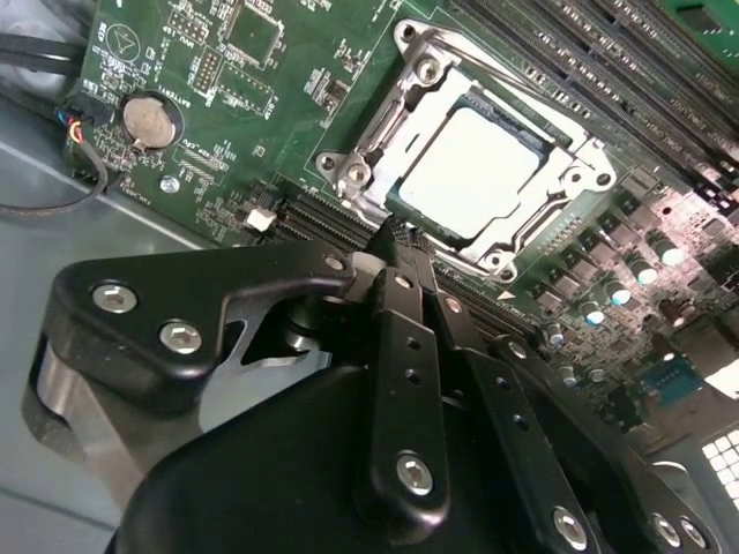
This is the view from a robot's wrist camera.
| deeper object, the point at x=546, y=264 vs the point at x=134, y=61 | the point at x=546, y=264 |
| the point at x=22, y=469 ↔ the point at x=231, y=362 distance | 2.8 in |
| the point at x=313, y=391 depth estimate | 3.1 in |
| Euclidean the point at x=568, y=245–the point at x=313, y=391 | 6.1 in |
